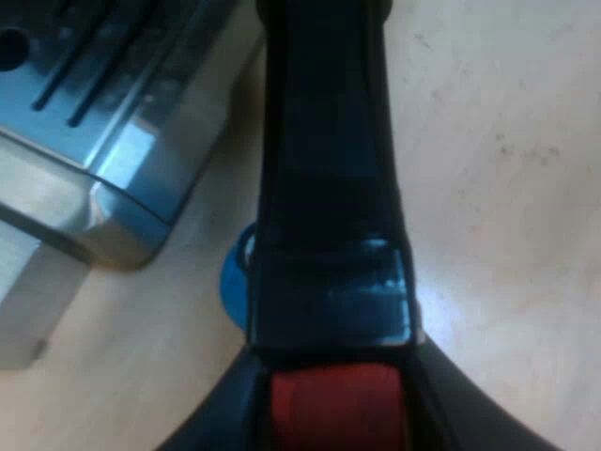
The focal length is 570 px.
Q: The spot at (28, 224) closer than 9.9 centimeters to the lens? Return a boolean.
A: false
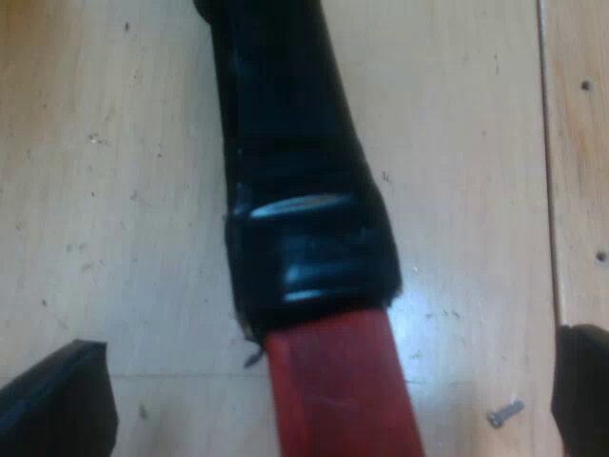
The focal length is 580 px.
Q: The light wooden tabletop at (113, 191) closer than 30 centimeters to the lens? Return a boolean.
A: true
